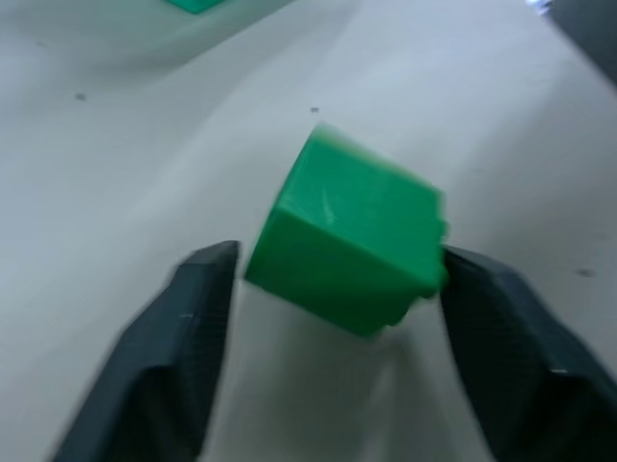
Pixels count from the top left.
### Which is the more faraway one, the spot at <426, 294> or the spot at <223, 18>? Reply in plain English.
Depth comparison of the spot at <426, 294> and the spot at <223, 18>: the farther is the spot at <223, 18>.

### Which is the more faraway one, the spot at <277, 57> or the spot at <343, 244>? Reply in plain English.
Depth comparison of the spot at <277, 57> and the spot at <343, 244>: the farther is the spot at <277, 57>.

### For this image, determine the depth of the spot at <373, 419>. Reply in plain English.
The camera sees the spot at <373, 419> at a depth of 9.4 cm.

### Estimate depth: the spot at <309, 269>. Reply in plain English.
From where the picture was taken, the spot at <309, 269> is about 8.8 cm away.

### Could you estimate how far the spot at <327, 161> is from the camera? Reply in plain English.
From where the picture was taken, the spot at <327, 161> is about 9.7 cm away.

